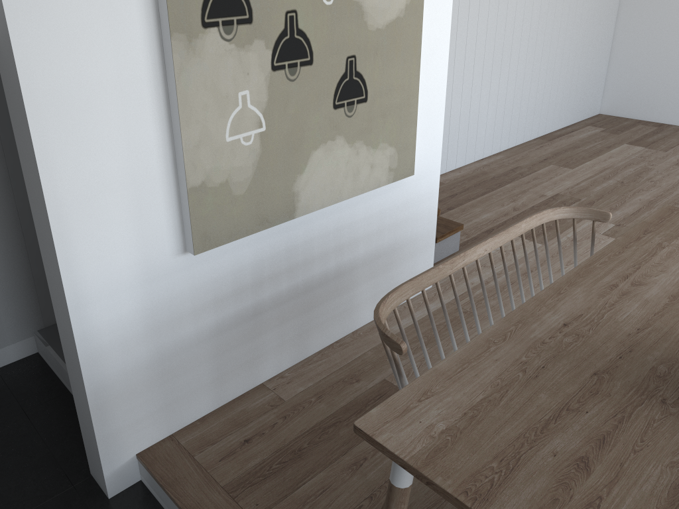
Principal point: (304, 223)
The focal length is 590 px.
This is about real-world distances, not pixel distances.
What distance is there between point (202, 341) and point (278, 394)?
0.48 m

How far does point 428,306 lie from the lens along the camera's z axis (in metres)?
2.01

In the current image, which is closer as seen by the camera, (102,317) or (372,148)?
(102,317)

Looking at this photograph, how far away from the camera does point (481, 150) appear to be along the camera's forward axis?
576 centimetres

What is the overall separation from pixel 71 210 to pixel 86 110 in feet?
1.06

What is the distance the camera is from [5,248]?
2967mm

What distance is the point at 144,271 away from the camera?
2.14 meters

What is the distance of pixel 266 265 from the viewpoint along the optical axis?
2.54 meters

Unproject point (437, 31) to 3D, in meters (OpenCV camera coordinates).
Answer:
(0.64, -0.94, 2.87)

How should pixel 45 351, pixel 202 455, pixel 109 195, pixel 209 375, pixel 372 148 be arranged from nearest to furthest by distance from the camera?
pixel 109 195 → pixel 202 455 → pixel 209 375 → pixel 372 148 → pixel 45 351

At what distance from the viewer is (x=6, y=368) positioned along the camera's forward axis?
3121 mm

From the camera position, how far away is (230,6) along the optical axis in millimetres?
1993

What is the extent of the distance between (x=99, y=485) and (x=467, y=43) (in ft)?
14.4

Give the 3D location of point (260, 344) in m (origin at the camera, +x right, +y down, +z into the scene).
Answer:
(-0.20, 0.55, 2.66)

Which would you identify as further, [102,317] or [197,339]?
[197,339]

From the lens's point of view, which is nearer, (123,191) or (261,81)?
(123,191)

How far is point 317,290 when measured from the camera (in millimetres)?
2819

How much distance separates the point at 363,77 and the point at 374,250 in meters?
0.93

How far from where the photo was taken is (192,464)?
2.30 m

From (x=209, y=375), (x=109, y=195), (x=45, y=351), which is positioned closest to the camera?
(x=109, y=195)

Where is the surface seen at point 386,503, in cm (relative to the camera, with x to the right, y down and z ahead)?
(21, 73, 152)

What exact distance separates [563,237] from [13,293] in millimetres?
3499

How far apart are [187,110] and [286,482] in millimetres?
1418
